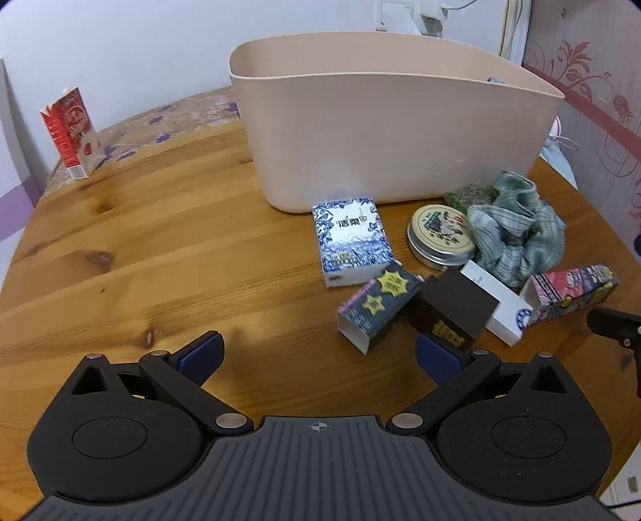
Looking at this photo, what's the depth of the spot at pixel (313, 6)? Roughly is fine.
approximately 42 cm
Which lies at the greater depth: the beige bin at (392, 132) or the tilted dark box at (452, 308)?
the beige bin
I need to know which of the green cloth at (517, 227) and the round tin at (441, 237) is farther from the camera.
the round tin
Find which of the wooden table at (161, 241) and the white box at (510, 312) lies farther from the camera.
the wooden table
Estimate, in the real 3D scene, the distance from the long cartoon box at (573, 292) to the green cloth at (517, 227). Roughly is fine.
approximately 7 cm
For this image, determine the depth of the starred purple box at (376, 308). Roughly is fine.
approximately 16 cm
